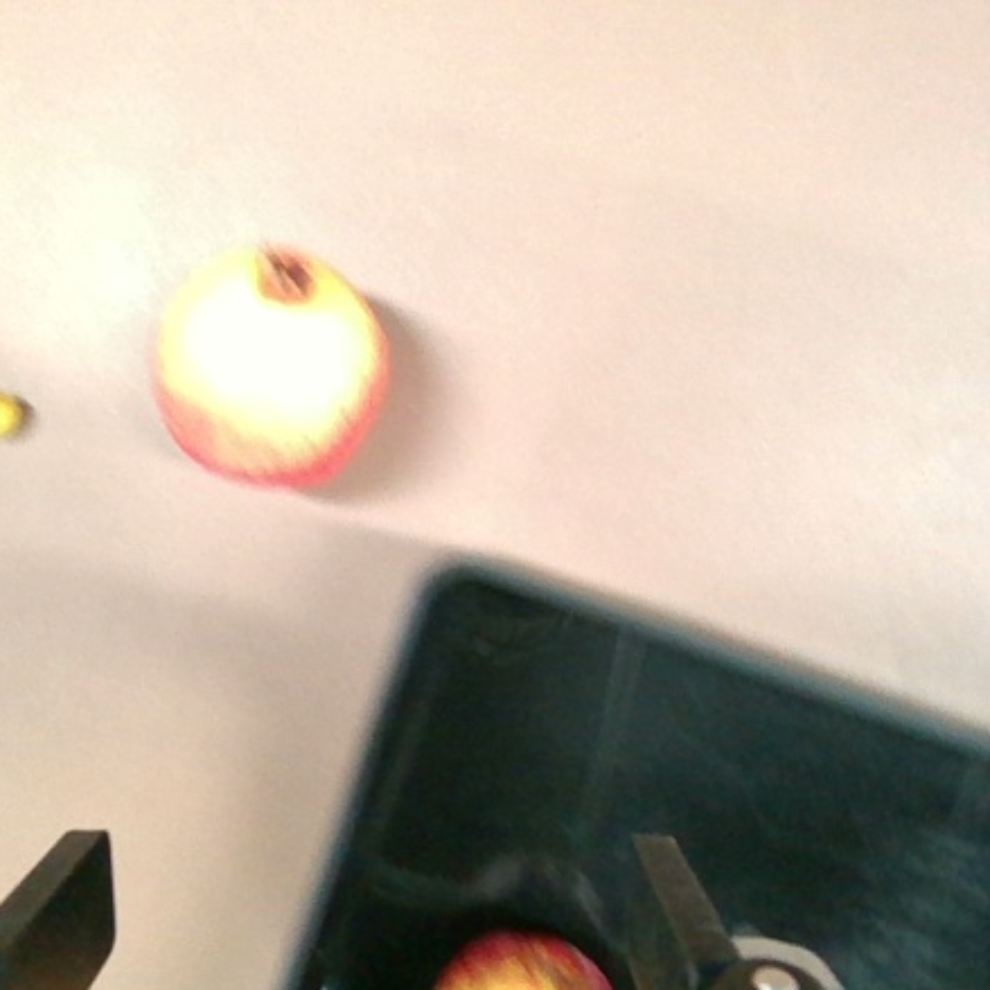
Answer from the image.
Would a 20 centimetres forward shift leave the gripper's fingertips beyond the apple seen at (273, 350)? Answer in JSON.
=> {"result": true}
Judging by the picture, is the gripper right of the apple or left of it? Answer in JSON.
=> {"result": "right"}
